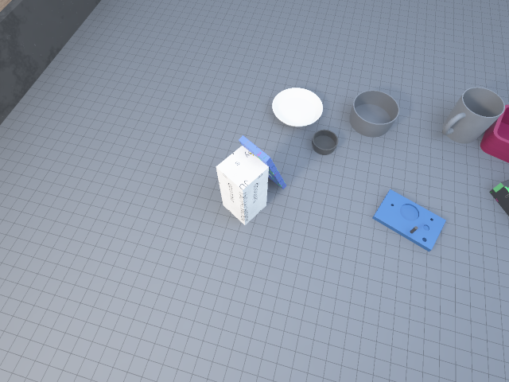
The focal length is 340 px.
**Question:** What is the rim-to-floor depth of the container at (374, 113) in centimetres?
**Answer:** Approx. 3.6 cm

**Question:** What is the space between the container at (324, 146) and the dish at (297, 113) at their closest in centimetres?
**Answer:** Approx. 2.2 cm

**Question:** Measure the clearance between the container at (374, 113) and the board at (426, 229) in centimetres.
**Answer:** Approx. 12.1 cm

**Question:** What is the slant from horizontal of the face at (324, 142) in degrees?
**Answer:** Approx. 0°

